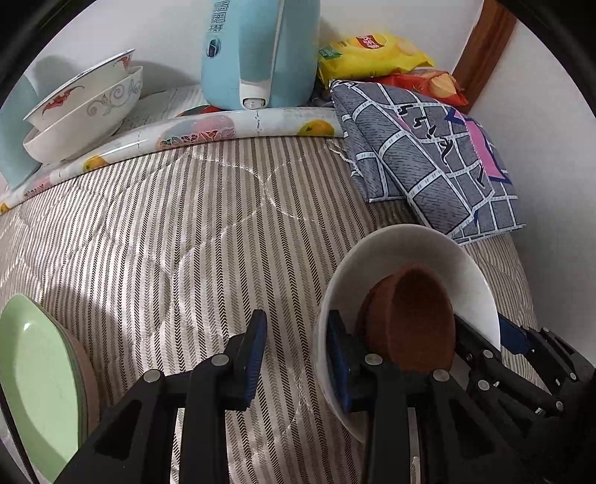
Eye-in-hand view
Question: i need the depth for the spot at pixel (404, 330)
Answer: About 11.5 centimeters from the camera.

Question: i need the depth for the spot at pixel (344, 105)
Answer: About 17.5 centimeters from the camera.

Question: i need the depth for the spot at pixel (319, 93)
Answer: About 24.7 centimeters from the camera.

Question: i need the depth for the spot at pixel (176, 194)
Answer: About 17.1 centimeters from the camera.

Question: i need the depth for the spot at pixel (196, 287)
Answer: About 14.2 centimeters from the camera.

